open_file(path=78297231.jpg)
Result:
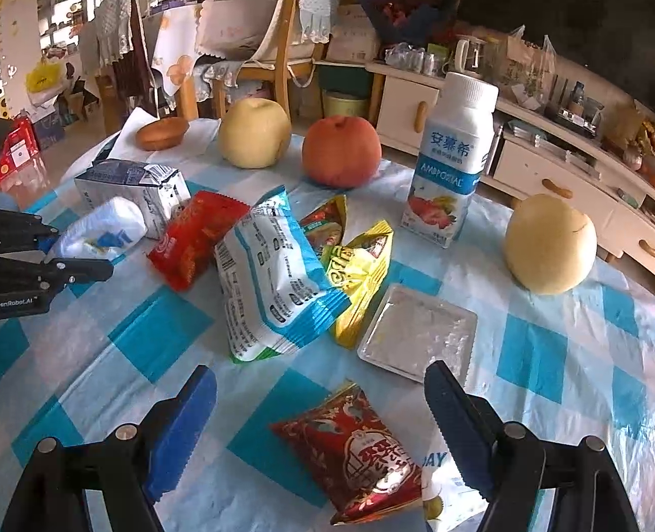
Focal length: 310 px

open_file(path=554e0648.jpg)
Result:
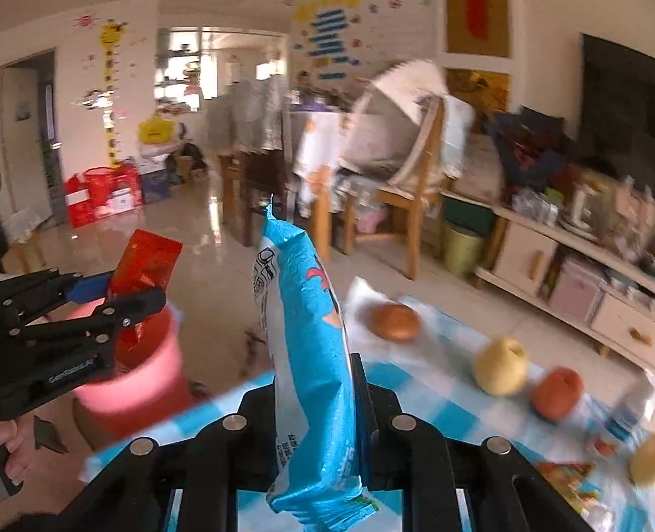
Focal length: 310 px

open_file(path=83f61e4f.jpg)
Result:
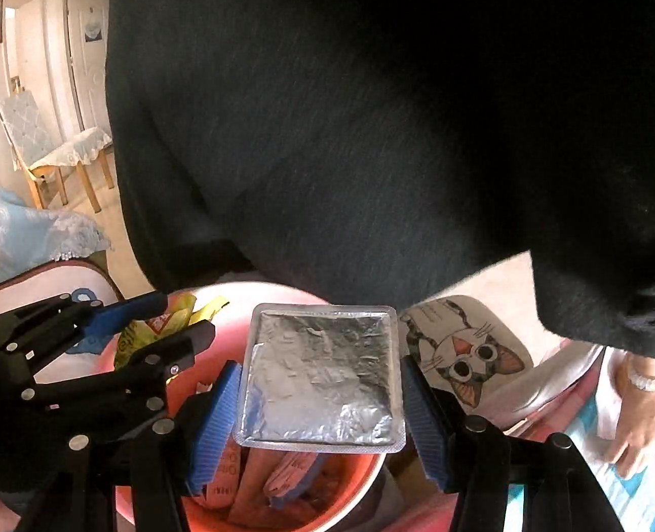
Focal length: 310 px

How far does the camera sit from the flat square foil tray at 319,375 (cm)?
10.6 centimetres
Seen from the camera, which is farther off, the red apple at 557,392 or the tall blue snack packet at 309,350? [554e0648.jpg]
the red apple
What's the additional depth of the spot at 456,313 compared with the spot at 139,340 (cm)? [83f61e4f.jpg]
42.6 centimetres
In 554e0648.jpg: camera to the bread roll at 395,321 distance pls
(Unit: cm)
45.1 centimetres
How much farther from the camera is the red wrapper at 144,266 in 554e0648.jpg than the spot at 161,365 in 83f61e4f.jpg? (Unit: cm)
8.1 centimetres
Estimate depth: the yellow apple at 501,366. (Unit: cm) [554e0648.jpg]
33.2 centimetres
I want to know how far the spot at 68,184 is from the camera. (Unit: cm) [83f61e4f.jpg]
174.6 centimetres
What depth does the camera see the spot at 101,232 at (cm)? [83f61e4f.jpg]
55.4 centimetres
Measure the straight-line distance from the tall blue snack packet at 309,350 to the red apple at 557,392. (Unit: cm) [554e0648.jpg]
39.3 centimetres
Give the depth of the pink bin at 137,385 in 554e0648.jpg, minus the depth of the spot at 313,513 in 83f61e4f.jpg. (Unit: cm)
8.3 centimetres
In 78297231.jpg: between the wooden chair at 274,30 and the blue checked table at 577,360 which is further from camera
the wooden chair
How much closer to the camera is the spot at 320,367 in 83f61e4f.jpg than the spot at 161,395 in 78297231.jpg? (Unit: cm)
3.3 centimetres
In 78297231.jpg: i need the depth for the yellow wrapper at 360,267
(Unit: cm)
17.7 centimetres
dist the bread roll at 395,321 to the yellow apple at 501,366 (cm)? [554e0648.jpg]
17.3 centimetres
